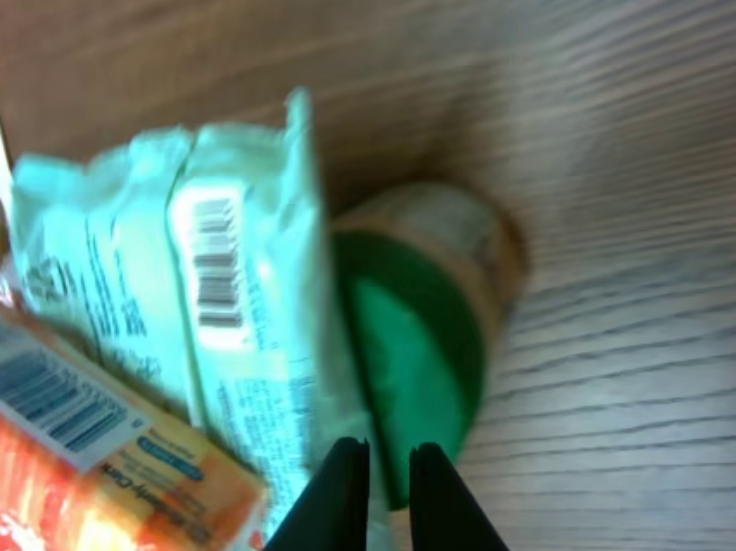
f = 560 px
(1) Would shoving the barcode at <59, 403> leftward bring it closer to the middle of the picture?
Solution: No.
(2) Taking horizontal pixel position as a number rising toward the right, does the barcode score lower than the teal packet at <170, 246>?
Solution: Yes.
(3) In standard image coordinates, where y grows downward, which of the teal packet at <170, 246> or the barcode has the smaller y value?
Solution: The teal packet.
